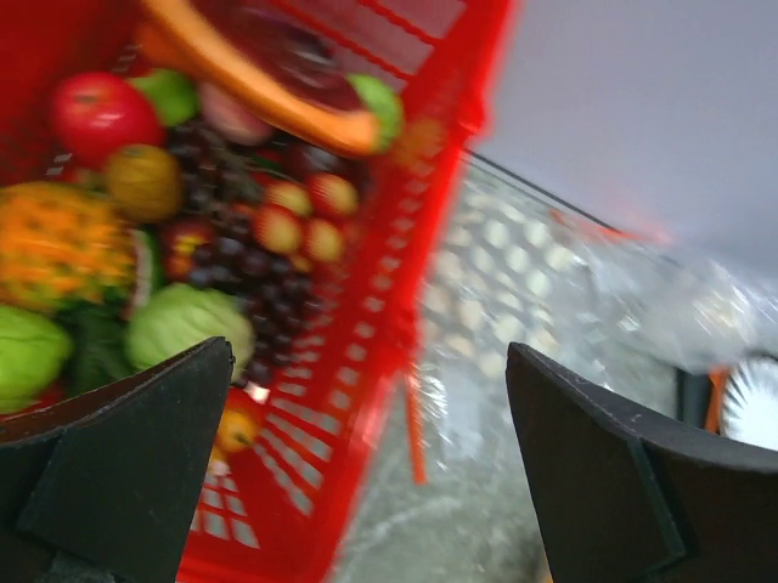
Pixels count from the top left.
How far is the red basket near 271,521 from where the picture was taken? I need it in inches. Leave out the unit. 10.9
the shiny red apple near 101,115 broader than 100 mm No
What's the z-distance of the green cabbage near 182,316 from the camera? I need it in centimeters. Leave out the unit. 36.2
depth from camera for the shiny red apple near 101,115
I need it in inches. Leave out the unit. 14.1
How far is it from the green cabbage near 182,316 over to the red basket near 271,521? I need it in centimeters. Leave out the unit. 16.9
